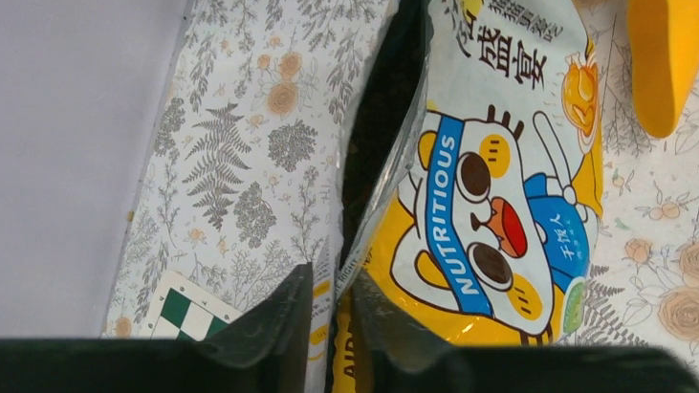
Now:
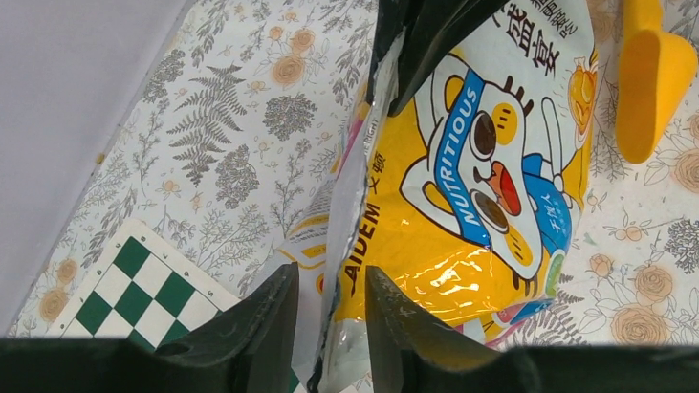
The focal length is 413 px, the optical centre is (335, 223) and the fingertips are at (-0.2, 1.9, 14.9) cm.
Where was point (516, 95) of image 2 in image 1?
[502, 121]
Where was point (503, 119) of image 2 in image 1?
[493, 151]
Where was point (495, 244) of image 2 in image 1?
[498, 308]
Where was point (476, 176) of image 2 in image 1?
[474, 223]
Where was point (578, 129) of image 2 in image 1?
[582, 132]
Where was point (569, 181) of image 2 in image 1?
[581, 188]
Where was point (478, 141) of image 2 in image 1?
[469, 184]
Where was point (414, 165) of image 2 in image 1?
[403, 239]
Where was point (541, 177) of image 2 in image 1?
[549, 195]
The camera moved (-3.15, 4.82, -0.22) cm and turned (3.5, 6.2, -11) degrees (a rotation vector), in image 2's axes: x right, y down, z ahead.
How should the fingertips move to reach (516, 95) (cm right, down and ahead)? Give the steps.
Match in image 1: (502, 121)
Lens distortion: small
Without the rotation = (502, 121) rotated by (-3.5, -6.2, 11) degrees = (464, 178)
Disparity in y = 178 - 95 = 83 px
Pixels from centre = 178 - 223 = -45 px
Depth = (focal length · move down - pixels from centre · move ahead) / disparity = (413 · 4.82 - (-45) · (-0.22)) / 83 = (1990.66 - 9.9) / 83 = 1980.76 / 83 = 23.9 cm
Right of the camera ≈ 10.6 cm
Down from the camera ≈ -7.5 cm
Offset = (right, down, depth) - fingertips = (10.6, -7.5, 23.9) - (-0.2, 1.9, 14.9) = (10.8, -9.4, 9.0) cm
Between the fingers? no
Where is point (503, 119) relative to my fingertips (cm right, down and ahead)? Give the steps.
Match in image 1: (493, 151)
Lens distortion: small
Without the rotation = (493, 151) rotated by (-3.5, -6.2, 11) degrees = (451, 205)
Disparity in y = 205 - 119 = 86 px
Pixels from centre = 205 - 223 = -18 px
Depth = (focal length · move down - pixels from centre · move ahead) / disparity = (413 · 4.82 - (-18) · (-0.22)) / 86 = (1990.66 - 3.96) / 86 = 1986.7 / 86 = 23.1 cm
Right of the camera = (x - centre x) · depth / focal length = (503 - 335) · 23.1 / 413 = 9.4 cm
Down from the camera = (y - centre y) · depth / focal length = (119 - 223) · 23.1 / 413 = -5.8 cm
Offset = (right, down, depth) - fingertips = (9.4, -5.8, 23.1) - (-0.2, 1.9, 14.9) = (9.6, -7.7, 8.2) cm
Between the fingers? no
